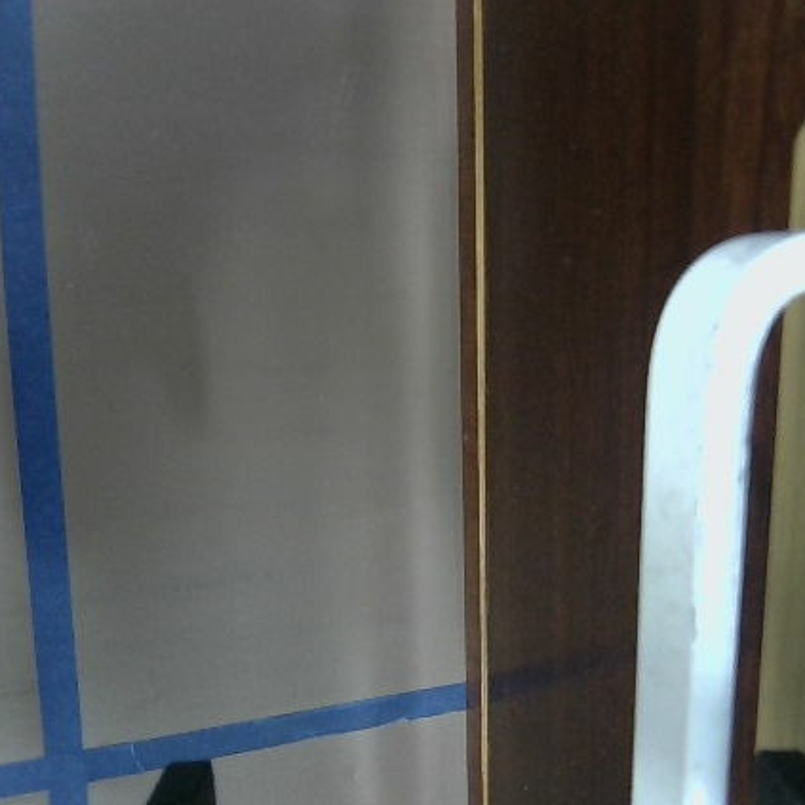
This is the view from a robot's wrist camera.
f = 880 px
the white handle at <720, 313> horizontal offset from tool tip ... 2.6cm to the right
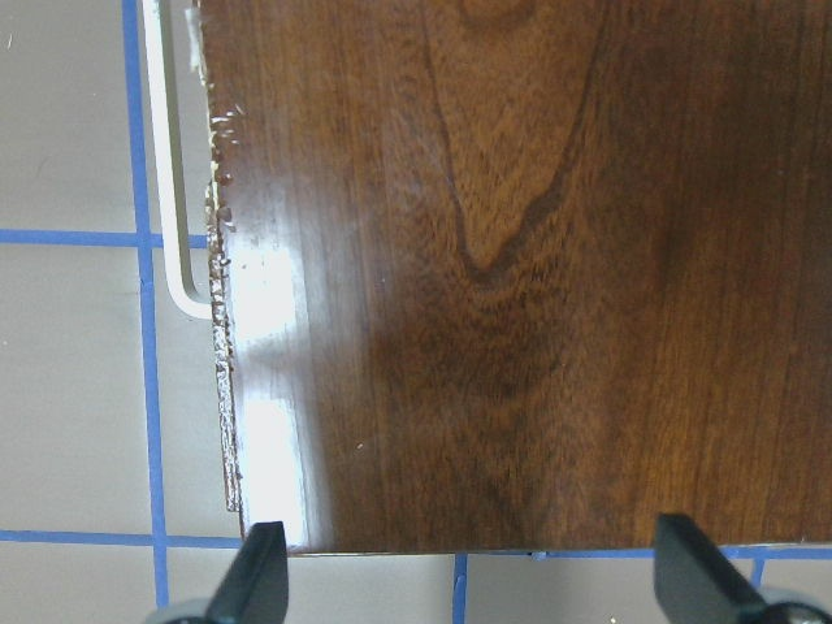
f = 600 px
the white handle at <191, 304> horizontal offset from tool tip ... 12.1cm to the left
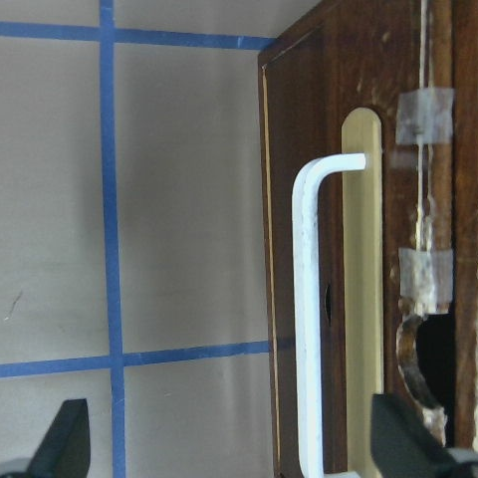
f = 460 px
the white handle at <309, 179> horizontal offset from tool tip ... 4.0cm to the right
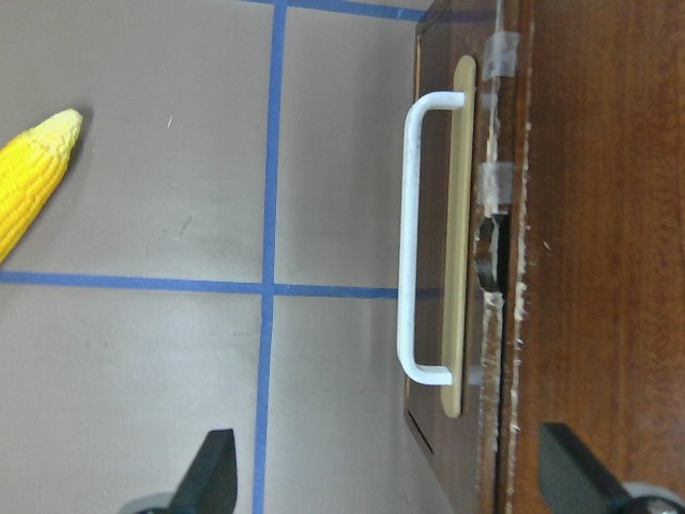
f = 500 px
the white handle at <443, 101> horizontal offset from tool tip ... 4.0cm to the right
